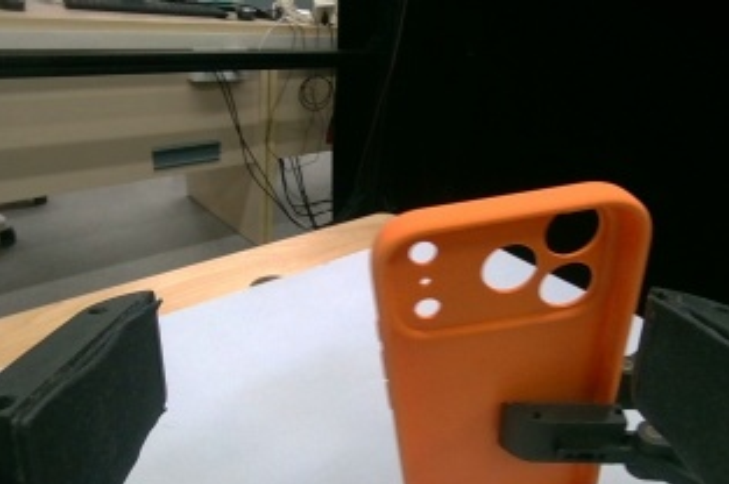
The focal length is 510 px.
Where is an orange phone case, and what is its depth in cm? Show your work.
Pixel: (494, 338)
Endpoints: (388, 379), (626, 347)
Apparent span = sqrt((626 - 388)^2 + (379 - 347)^2) = 240 px
Physical span: about 7.7 cm
Distance from the camera = focal length * physical span / apparent span = 510 * 7.7 / 240 = 16.4 cm
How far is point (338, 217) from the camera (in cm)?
166.0
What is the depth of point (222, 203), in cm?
202.6
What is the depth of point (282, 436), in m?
0.328
